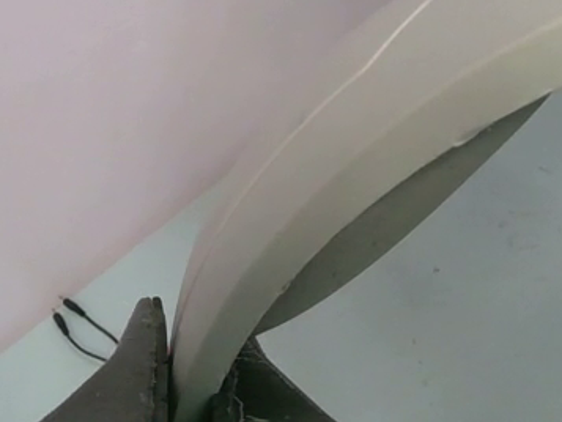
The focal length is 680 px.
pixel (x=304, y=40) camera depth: 64 cm.
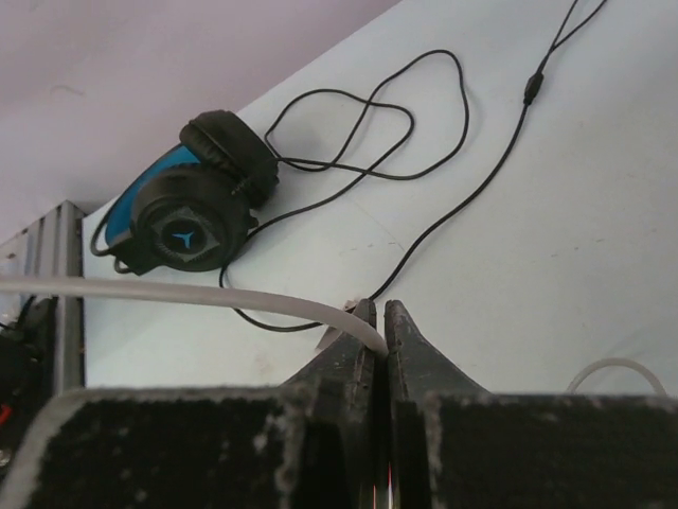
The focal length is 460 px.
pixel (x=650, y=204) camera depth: 29 cm.
